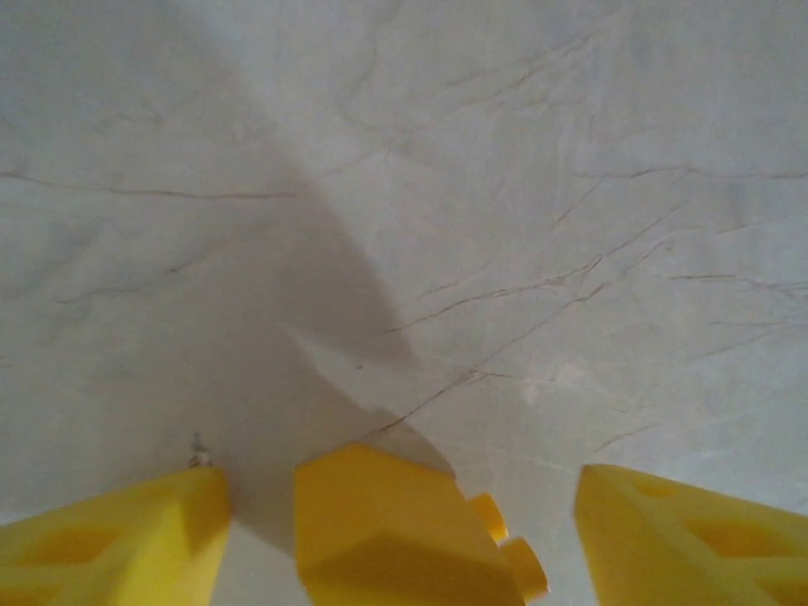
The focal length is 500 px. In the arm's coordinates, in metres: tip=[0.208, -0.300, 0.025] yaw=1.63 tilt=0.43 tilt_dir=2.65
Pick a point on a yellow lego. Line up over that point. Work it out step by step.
Yellow lego: pixel (388, 533)
Spot straight below the gripper: (401, 492)
Error right in the image ≈ -0.008 m
Error up in the image ≈ 0.004 m
Image right, in the arm's axes = (cos(yaw), sin(yaw)) = (cos(1.63), sin(1.63)) = (-0.059, 0.998)
Image up, in the arm's axes = (-sin(yaw), cos(yaw)) = (-0.998, -0.059)
Move = error right · image right + error up · image up = -0.008 · (-0.059, 0.998) + 0.004 · (-0.998, -0.059) = (-0.004, -0.008) m
Target = tip + move = (0.208, -0.300) + (-0.004, -0.008) = (0.204, -0.308) m
Length of the move = √((-0.004)² + (-0.008)²) = 0.009 m
Lined up before the move (within 0.02 m)? 0.009 < 0.02, so yes
